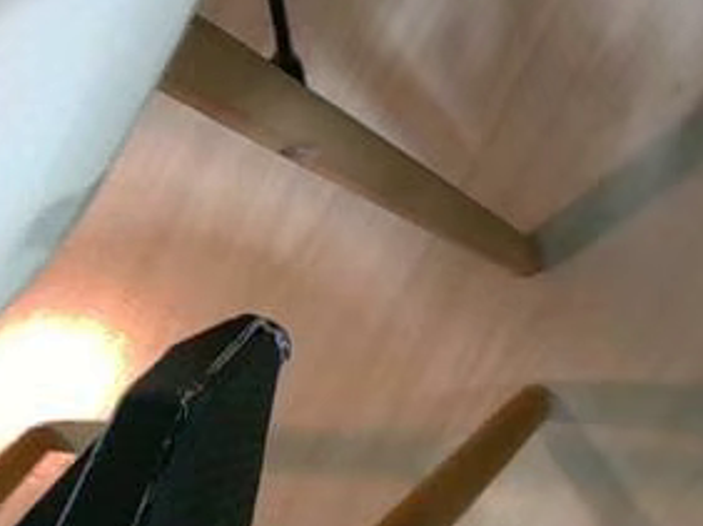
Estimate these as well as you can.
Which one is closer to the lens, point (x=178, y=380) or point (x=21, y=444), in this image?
Point (x=178, y=380).
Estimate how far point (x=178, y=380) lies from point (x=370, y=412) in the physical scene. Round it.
53 centimetres.
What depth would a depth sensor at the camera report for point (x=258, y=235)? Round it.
64 centimetres.
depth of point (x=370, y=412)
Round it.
62 centimetres.
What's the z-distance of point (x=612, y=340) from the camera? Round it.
55 centimetres.
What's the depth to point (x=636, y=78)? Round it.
53 centimetres.
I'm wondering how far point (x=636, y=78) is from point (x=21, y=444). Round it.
43 centimetres.
